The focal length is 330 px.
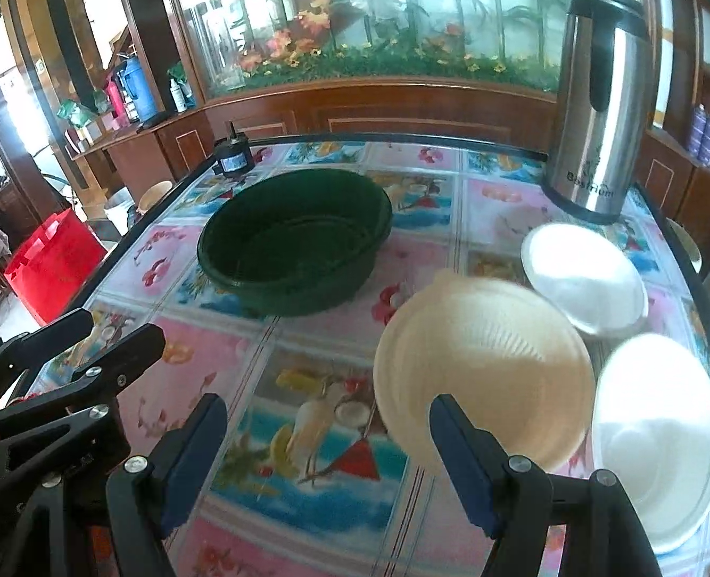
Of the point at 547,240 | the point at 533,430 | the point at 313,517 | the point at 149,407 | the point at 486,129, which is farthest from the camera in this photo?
the point at 486,129

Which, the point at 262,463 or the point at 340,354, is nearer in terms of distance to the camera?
the point at 262,463

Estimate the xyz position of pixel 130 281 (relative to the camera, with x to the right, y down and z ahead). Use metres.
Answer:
(-0.284, -0.014, 0.346)

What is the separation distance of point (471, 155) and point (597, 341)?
1.121ft

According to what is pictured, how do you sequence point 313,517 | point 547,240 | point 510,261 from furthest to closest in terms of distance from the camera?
point 510,261 > point 547,240 > point 313,517

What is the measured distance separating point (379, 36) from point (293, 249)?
3.490 ft

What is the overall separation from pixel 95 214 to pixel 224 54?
1564mm

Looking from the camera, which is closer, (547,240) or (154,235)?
(547,240)

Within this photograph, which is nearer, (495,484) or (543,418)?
(495,484)

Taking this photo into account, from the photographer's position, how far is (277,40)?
946 mm

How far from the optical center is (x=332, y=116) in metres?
1.124

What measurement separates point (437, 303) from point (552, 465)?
128 millimetres

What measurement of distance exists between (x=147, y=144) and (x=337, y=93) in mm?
875

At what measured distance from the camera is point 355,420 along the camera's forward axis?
0.212 m

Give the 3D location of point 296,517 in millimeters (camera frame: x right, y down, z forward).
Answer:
(-34, 143, 168)

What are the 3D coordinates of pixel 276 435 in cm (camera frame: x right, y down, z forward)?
(-5.4, 10.3, 20.8)

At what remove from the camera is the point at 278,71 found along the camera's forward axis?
3.435ft

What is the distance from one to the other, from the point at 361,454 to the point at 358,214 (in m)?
0.230

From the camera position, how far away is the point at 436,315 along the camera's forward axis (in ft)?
0.724

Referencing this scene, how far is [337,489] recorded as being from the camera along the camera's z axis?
18.0 centimetres

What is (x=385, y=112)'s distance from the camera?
106.2 cm

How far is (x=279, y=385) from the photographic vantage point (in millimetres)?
236

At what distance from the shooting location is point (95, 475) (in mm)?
62
